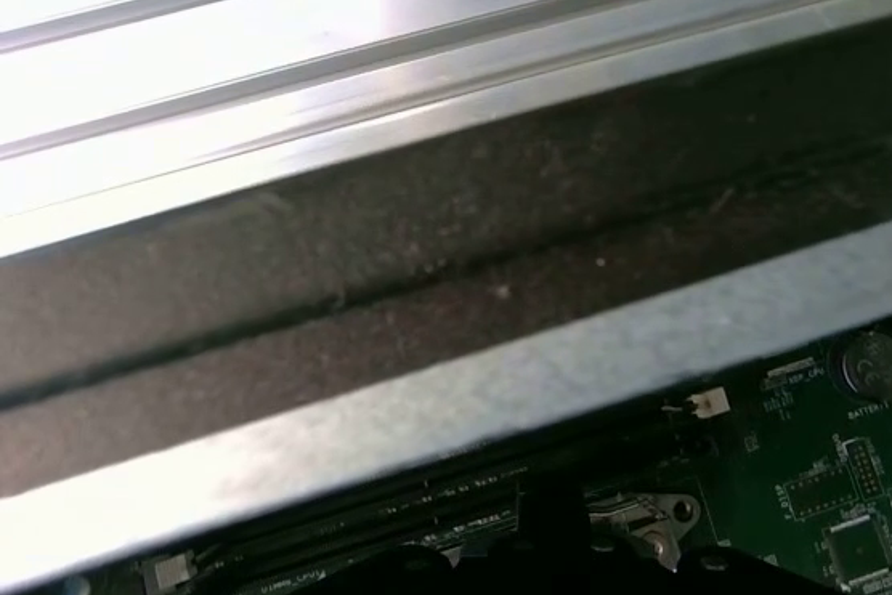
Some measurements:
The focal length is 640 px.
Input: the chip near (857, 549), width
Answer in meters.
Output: 0.016 meters.
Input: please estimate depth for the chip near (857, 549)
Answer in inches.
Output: 7.1 inches.
